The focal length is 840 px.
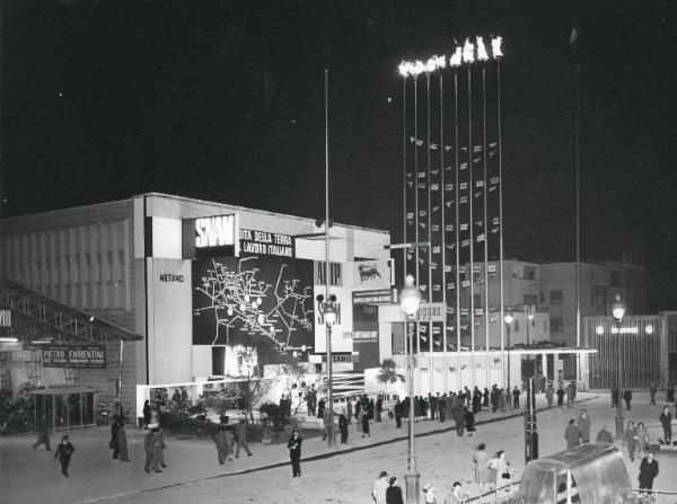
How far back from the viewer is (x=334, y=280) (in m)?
51.0

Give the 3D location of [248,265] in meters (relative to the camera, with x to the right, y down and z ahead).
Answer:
(-4.74, 0.72, 44.44)

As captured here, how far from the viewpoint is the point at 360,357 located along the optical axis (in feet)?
175

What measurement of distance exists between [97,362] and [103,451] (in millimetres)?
6005

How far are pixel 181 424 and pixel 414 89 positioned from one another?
2642cm

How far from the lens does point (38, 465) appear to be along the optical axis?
25.5m

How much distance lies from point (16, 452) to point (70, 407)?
6732 millimetres

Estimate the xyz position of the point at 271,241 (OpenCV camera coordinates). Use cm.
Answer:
(-362, -55, 4534)

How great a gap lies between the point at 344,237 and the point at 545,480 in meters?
36.1

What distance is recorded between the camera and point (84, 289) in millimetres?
42250

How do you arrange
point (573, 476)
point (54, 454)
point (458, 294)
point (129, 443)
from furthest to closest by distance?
1. point (458, 294)
2. point (129, 443)
3. point (54, 454)
4. point (573, 476)

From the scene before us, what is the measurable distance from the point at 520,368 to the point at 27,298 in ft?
114

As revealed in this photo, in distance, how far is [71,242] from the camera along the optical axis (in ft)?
140

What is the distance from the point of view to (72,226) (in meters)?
42.7

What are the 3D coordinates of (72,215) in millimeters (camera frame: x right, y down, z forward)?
(-13478, -1831, 42656)

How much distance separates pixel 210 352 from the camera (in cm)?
4162

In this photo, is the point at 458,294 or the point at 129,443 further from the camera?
the point at 458,294

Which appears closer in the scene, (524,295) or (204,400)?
(204,400)

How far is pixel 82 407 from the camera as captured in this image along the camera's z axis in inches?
1391

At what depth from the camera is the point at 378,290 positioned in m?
51.3

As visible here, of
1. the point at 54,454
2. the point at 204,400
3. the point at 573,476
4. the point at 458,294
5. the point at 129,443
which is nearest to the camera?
the point at 573,476

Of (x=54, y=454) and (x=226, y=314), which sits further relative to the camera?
(x=226, y=314)

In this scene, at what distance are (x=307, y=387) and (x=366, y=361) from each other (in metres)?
11.2
